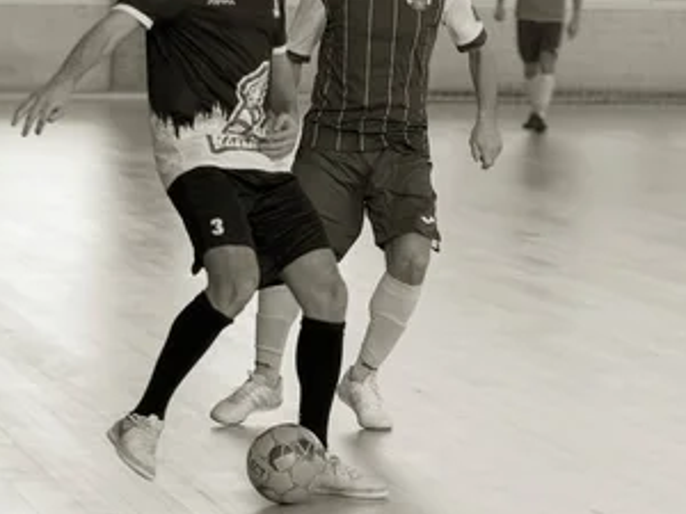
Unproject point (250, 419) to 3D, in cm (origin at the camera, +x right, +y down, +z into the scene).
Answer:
(-30, 52, 921)

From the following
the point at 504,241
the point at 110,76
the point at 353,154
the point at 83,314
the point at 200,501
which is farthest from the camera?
the point at 110,76

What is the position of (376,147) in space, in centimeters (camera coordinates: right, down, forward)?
(11, -35, 922)

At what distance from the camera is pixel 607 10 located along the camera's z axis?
3052cm

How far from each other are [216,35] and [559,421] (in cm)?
196

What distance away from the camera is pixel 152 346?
425 inches

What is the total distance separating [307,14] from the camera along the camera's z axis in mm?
9247

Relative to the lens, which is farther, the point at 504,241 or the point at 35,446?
the point at 504,241

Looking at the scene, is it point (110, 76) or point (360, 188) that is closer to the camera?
point (360, 188)

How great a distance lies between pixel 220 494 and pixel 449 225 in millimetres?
8252

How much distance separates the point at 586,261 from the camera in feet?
46.0

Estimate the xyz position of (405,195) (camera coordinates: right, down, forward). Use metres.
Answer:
(0.20, -0.20, 9.11)

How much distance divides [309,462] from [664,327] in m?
4.13

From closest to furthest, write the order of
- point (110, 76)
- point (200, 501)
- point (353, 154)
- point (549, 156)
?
point (200, 501)
point (353, 154)
point (549, 156)
point (110, 76)

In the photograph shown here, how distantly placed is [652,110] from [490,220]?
12621 millimetres

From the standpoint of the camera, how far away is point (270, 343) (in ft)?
30.2

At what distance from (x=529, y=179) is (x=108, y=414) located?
1034 cm

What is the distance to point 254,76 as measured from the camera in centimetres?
803

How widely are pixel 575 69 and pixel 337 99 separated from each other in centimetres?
2156

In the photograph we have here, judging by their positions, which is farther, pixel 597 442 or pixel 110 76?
pixel 110 76

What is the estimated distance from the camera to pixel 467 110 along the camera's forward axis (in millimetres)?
28283

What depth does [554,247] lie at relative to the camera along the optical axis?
14647 mm

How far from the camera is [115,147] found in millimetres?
22106
